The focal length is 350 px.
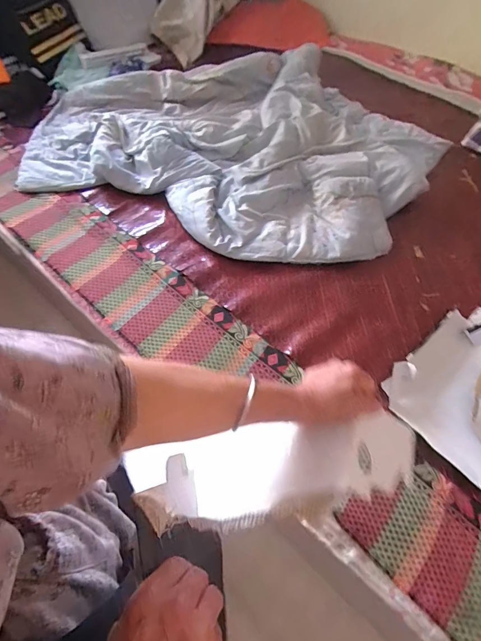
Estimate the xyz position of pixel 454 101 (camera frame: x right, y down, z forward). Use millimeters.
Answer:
(803, -822, 1326)

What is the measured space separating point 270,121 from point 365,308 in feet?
2.327

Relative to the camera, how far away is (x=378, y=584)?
0.598 m

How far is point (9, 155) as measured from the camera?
3.933 feet

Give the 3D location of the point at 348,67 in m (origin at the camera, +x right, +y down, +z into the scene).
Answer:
(0.467, -1.091, 1.526)

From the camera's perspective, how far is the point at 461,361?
77.9 cm

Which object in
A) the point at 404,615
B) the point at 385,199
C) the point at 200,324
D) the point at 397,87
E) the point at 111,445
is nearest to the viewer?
the point at 111,445

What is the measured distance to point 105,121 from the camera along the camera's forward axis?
1.123 meters

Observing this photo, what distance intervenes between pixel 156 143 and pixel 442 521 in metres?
1.155

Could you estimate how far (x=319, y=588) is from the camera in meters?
0.973

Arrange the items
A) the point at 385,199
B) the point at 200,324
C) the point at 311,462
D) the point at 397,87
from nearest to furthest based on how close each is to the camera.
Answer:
the point at 311,462 → the point at 200,324 → the point at 385,199 → the point at 397,87

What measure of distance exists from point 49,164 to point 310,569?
145.1cm

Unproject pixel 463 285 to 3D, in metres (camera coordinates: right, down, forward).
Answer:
(0.572, -0.090, 0.910)

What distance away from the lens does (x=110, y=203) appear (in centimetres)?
106.8

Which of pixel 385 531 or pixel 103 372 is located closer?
pixel 103 372

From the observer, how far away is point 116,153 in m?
1.092

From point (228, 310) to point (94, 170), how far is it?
624 mm

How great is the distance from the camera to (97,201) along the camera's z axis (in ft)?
3.496

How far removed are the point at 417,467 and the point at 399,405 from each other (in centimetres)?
11.8

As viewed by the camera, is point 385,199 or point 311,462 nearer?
point 311,462

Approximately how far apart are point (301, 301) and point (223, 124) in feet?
2.258

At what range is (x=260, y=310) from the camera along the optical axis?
2.857 ft

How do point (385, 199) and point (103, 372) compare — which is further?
point (385, 199)
